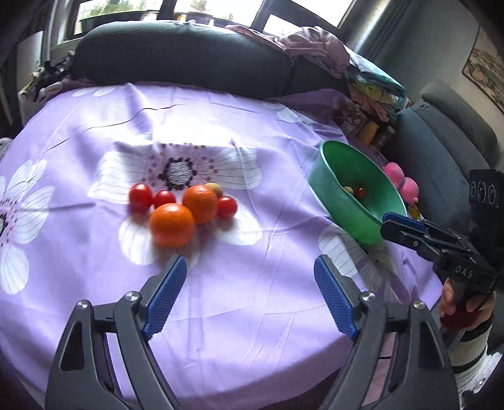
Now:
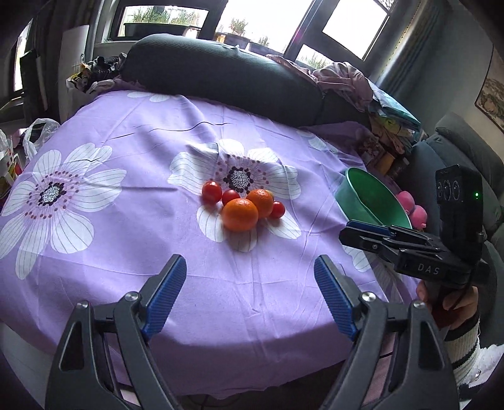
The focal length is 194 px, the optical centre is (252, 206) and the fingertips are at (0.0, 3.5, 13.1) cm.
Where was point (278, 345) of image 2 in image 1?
[227, 397]
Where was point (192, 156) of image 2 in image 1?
[121, 154]
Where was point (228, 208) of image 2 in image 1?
[153, 219]
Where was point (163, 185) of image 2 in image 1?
[83, 201]
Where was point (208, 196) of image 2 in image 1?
[135, 204]
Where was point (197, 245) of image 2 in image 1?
[117, 275]
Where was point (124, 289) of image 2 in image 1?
[55, 331]
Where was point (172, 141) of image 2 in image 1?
[102, 140]
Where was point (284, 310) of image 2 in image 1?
[231, 355]
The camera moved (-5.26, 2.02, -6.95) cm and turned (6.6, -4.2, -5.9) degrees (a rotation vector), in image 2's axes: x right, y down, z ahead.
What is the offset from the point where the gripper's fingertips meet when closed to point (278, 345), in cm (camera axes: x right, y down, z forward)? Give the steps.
In image 1: (227, 397)
Lens distortion: too large to triangulate
Depth by eye ≈ 14.3 cm
Right of the camera ≈ 2.4 cm
Down from the camera ≈ 12.8 cm
From the fingertips = (right, down, depth) − fingertips = (2.4, 12.8, 14.3) − (0.0, 3.5, 13.1) = (2.4, 9.3, 1.2) cm
Between the fingers? no
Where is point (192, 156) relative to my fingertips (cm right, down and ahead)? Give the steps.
In image 1: (121, 154)
Lens distortion: too large to triangulate
Depth by eye ≈ 29.2 cm
Right of the camera ≈ -9.6 cm
Down from the camera ≈ -8.0 cm
From the fingertips = (right, down, depth) − fingertips = (-9.6, -8.0, 29.2) − (0.0, 3.5, 13.1) = (-9.6, -11.5, 16.1) cm
Between the fingers? no
